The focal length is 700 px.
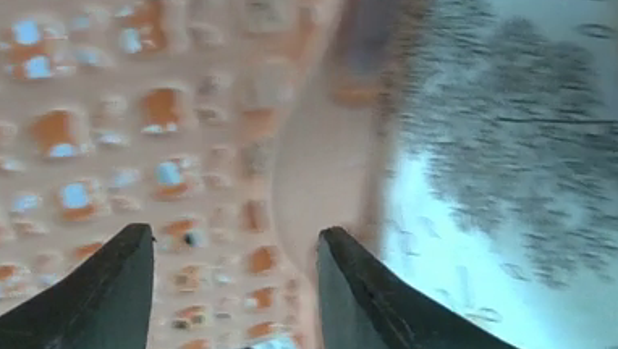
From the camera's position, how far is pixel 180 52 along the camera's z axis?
144 millimetres

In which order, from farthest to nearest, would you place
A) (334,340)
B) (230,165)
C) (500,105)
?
(230,165) → (500,105) → (334,340)

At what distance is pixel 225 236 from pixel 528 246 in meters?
0.080

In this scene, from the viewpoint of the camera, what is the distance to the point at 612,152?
11.4cm

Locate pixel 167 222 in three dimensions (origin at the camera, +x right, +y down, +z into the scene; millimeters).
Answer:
(-36, 12, 176)

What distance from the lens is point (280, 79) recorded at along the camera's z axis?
159 mm

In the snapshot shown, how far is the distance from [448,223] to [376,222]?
0.041m

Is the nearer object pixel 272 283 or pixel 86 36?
pixel 86 36

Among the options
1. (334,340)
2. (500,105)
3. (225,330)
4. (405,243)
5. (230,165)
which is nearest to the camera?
(334,340)

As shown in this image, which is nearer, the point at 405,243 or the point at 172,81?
the point at 172,81

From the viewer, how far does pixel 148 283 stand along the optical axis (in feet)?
0.423

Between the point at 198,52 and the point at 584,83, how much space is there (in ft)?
0.244

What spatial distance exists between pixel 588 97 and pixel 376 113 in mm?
68

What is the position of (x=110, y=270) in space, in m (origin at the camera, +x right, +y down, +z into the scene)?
(-0.031, 0.015, 0.108)

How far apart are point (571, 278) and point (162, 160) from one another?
9.0cm

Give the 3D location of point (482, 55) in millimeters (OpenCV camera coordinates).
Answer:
(33, -23, 137)

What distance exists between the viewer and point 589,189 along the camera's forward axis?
0.121 metres

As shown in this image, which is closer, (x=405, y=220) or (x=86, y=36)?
(x=86, y=36)

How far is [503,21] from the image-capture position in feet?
0.421

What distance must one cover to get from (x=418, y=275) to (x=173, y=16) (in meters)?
0.097

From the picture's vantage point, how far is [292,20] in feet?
0.489

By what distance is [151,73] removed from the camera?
0.474ft

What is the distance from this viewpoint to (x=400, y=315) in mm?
94
